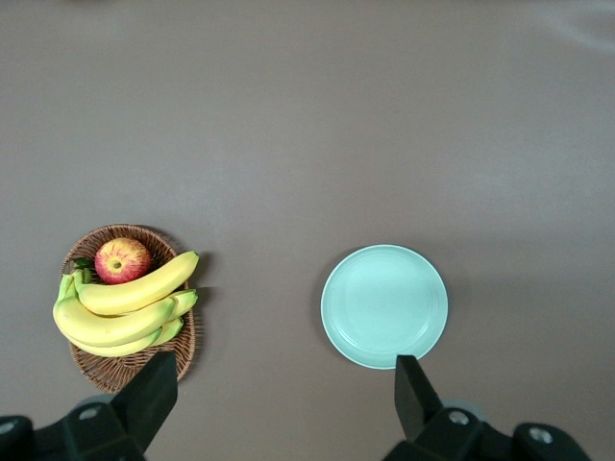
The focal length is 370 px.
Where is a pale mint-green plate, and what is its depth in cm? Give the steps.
Location: (382, 303)
Opposite edges: (321, 306), (447, 306)
Size in the image = 447 - 321 = 126 px
Actual size ≈ 19.9 cm
Depth = focal length × actual size / size in the image = 370 × 19.9 / 126 = 58.4 cm
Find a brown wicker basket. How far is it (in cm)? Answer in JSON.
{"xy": [110, 374], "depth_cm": 60.1}
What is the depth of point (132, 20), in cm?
58.9
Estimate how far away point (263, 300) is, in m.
0.611
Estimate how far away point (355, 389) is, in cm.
61.6
